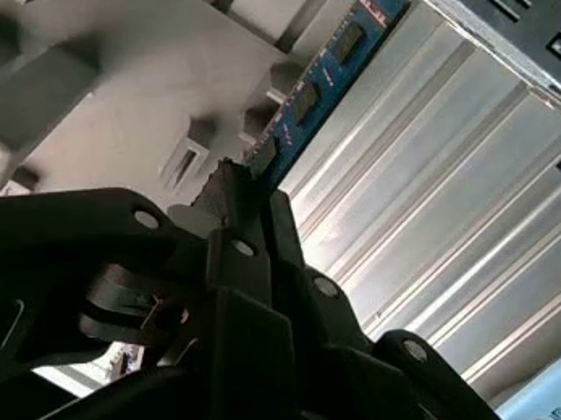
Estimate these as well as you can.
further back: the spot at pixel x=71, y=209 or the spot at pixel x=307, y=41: the spot at pixel x=307, y=41
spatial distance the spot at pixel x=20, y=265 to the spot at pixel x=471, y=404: 0.082 m
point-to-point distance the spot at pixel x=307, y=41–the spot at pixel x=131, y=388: 0.294 m
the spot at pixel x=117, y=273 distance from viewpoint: 0.107 m
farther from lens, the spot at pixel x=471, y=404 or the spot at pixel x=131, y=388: the spot at pixel x=471, y=404
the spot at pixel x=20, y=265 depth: 0.090 m
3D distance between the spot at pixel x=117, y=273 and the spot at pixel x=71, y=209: 0.013 m
